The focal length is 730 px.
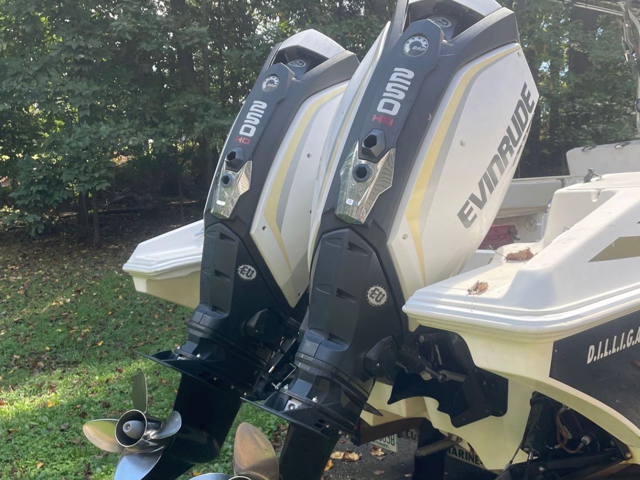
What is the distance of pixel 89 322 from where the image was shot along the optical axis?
307 inches

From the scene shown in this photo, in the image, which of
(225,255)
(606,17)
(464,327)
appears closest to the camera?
(464,327)

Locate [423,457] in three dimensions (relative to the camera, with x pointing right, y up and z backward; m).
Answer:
(0.46, -0.98, -3.24)

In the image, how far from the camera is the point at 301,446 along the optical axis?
235 cm

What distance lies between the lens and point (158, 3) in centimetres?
1084

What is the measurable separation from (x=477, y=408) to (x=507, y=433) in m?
0.14

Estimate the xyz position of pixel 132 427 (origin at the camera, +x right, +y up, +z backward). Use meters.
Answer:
(-0.71, -0.71, -2.74)

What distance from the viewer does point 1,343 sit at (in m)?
7.20

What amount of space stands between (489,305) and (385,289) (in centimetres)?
47

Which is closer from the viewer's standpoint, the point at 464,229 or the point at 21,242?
the point at 464,229

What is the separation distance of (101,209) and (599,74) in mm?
8871

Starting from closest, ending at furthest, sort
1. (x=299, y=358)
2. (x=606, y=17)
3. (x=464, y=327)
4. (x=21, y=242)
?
(x=464, y=327) < (x=299, y=358) < (x=606, y=17) < (x=21, y=242)

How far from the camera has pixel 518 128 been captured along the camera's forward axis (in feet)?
8.78

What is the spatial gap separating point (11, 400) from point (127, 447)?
10.8 ft

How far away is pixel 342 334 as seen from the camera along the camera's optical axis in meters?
2.33

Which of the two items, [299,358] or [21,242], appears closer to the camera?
[299,358]

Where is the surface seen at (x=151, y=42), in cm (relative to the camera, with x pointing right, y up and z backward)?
(-232, 272, -1014)

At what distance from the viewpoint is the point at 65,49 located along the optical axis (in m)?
9.91

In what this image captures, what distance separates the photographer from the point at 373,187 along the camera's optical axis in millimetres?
2350

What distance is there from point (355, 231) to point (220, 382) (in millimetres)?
906

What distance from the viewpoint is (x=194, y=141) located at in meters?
11.6

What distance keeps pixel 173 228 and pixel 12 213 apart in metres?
2.48
